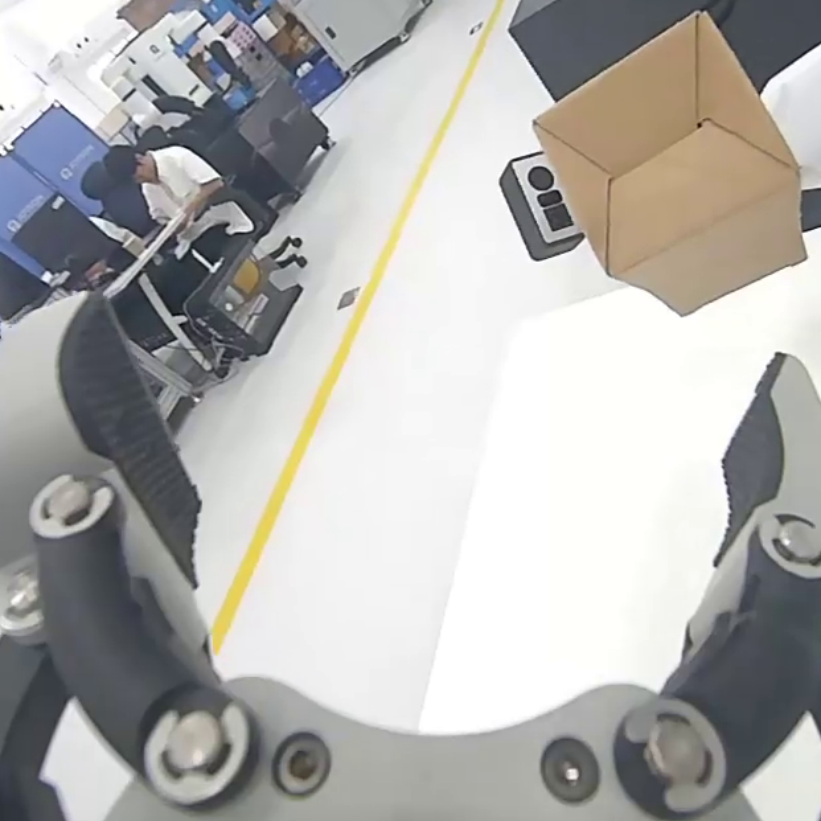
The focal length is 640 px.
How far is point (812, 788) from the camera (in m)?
0.427
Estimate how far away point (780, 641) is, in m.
0.073
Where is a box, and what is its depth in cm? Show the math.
Location: (670, 159)
Endpoints: (585, 229), (773, 123)
Apparent span = sqrt((773 - 585)^2 + (229 - 123)^2) = 216 px
Physical span: about 8.3 cm
Depth = focal length * physical span / apparent span = 640 * 8.3 / 216 = 24.6 cm
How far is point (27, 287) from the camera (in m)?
3.330
